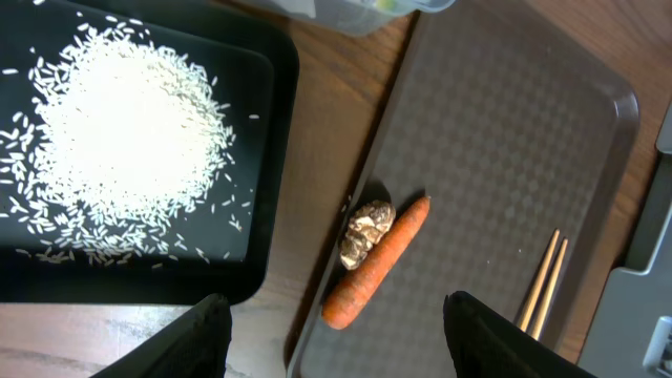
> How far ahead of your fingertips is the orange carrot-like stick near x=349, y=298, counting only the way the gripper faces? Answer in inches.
5.2 inches
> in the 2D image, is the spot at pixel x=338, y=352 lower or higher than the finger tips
lower
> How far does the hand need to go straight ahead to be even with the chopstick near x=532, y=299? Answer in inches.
8.2 inches
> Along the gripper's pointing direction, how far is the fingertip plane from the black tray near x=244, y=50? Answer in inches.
7.6 inches
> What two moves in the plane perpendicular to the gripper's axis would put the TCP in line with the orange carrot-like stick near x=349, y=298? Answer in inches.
right by 0.3 inches, then down by 4.8 inches
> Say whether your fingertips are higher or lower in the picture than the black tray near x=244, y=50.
lower
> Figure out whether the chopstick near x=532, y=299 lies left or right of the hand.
right
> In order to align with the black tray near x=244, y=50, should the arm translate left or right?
left
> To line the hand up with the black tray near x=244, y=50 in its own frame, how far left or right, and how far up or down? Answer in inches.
left by 2.7 inches, then up by 2.1 inches
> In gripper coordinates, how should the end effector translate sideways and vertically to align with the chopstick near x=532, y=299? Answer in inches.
right by 8.4 inches, then down by 7.8 inches
